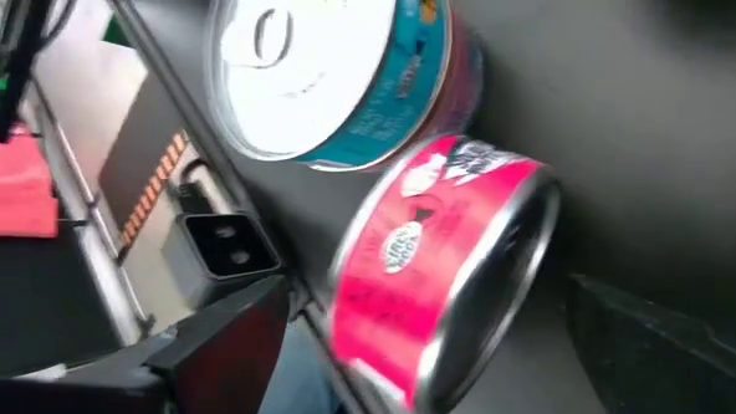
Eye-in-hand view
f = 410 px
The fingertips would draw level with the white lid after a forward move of 3.1 cm.
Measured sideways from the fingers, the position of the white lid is 3.0 cm to the left.
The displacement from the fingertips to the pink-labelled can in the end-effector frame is 0.2 cm to the left, 1.1 cm up and 1.4 cm back.
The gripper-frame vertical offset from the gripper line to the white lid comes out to 5.5 cm up.
